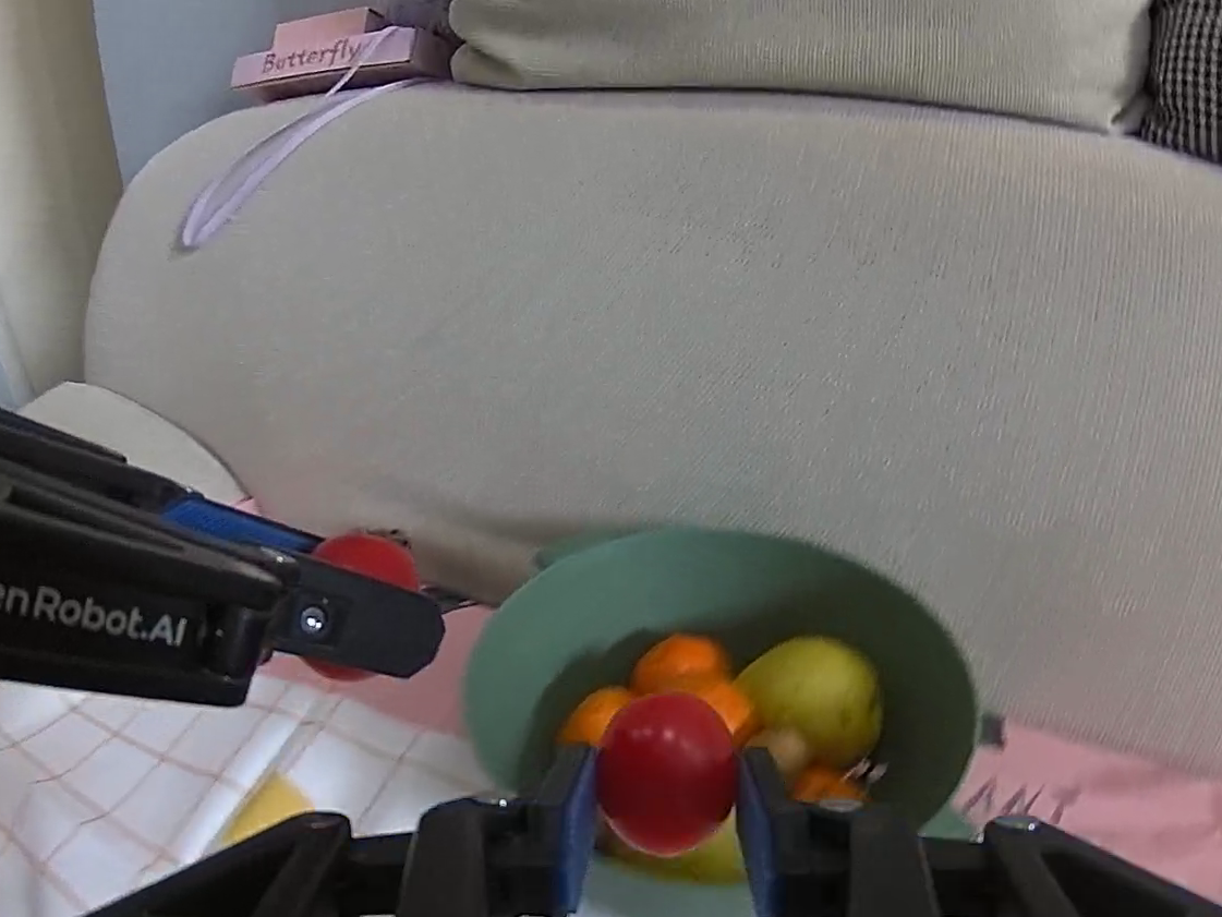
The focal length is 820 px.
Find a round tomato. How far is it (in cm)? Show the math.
Position in the image: (666, 765)
Opposite edges: (667, 695), (667, 856)
Apparent size = 856 - 695 = 161 px
True size ≈ 3.0 cm
Depth = focal length · true size / apparent size = 820 · 3.0 / 161 = 15.3 cm
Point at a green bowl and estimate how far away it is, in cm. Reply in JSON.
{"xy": [605, 599], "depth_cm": 37.7}
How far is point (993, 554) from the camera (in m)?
0.373
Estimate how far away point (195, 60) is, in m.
0.615
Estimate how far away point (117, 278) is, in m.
0.518
